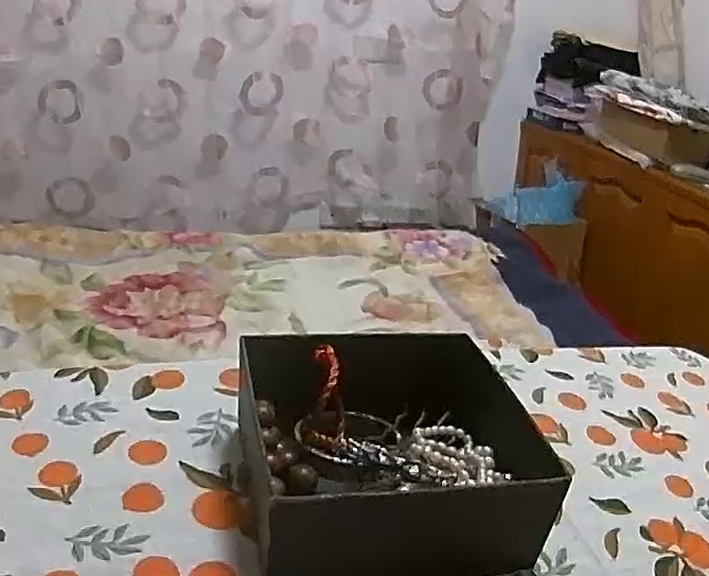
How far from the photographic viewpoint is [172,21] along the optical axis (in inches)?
74.63

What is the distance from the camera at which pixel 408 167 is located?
228.9 cm

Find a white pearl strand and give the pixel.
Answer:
[455, 452]

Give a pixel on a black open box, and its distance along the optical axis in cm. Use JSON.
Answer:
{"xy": [406, 537], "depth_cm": 24.5}

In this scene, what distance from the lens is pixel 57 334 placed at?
986mm

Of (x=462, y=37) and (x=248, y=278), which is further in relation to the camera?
(x=462, y=37)

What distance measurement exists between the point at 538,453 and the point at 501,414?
0.132 feet

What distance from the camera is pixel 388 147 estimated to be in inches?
88.45

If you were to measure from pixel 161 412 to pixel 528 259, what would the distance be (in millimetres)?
1246

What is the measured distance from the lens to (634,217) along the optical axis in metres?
1.82

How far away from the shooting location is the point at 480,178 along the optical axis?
243.3 centimetres

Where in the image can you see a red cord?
(329, 359)

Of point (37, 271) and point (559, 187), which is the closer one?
point (37, 271)

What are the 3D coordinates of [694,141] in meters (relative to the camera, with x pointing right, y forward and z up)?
(1.010, 1.710, 0.460)

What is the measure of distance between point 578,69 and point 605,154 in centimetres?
37.9

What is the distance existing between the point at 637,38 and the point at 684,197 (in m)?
0.95

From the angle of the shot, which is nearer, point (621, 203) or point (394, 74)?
point (621, 203)

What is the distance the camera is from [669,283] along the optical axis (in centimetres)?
167.9

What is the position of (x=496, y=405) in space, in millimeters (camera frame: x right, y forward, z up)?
(73, 323, -57)

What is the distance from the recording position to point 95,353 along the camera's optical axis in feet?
3.10
